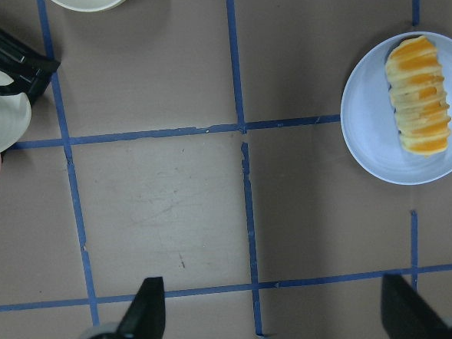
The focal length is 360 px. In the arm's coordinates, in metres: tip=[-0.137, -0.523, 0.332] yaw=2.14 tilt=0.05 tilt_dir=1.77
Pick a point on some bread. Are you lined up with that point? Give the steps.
Bread: pixel (413, 67)
Going straight down, the gripper lands at: (242, 166)
Gap right in the picture ≈ 0.212 m
Gap up in the picture ≈ 0.127 m
Picture right, in the arm's axes = (cos(yaw), sin(yaw)) = (cos(2.14), sin(2.14)) = (-0.539, 0.842)
Picture up, in the arm's axes = (-sin(yaw), cos(yaw)) = (-0.842, -0.539)
Move = gap right × picture right + gap up × picture up = 0.212 × (-0.539, 0.842) + 0.127 × (-0.842, -0.539) = (-0.221, 0.110) m
New position = tip + move = (-0.137, -0.523) + (-0.221, 0.110) = (-0.358, -0.413) m
Length of the move = √((-0.221)² + 0.110²) = 0.247 m
Lined up (within 0.02 m)? 0.247 ≥ 0.02, so no
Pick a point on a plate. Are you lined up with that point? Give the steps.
Plate: pixel (371, 133)
Going straight down, the gripper lands at: (242, 166)
Gap right in the picture ≈ 0.180 m
Gap up in the picture ≈ 0.042 m
Picture right, in the arm's axes = (cos(yaw), sin(yaw)) = (cos(2.14), sin(2.14)) = (-0.539, 0.842)
Picture up, in the arm's axes = (-sin(yaw), cos(yaw)) = (-0.842, -0.539)
Move = gap right × picture right + gap up × picture up = 0.180 × (-0.539, 0.842) + 0.042 × (-0.842, -0.539) = (-0.132, 0.129) m
New position = tip + move = (-0.137, -0.523) + (-0.132, 0.129) = (-0.269, -0.394) m
Length of the move = √((-0.132)² + 0.129²) = 0.185 m
Lined up (within 0.02 m)? 0.185 ≥ 0.02, so no
